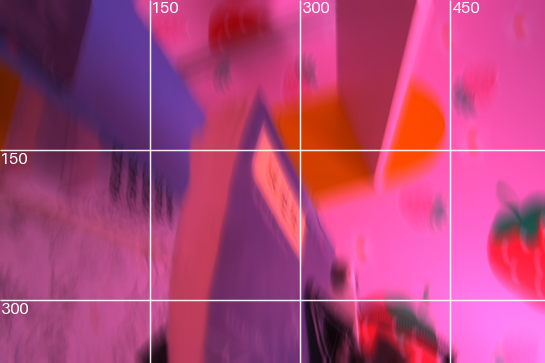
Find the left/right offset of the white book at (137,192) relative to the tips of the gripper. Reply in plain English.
Compared with the fingertips, the white book at (137,192) sits off to the side by 6.4 in left.
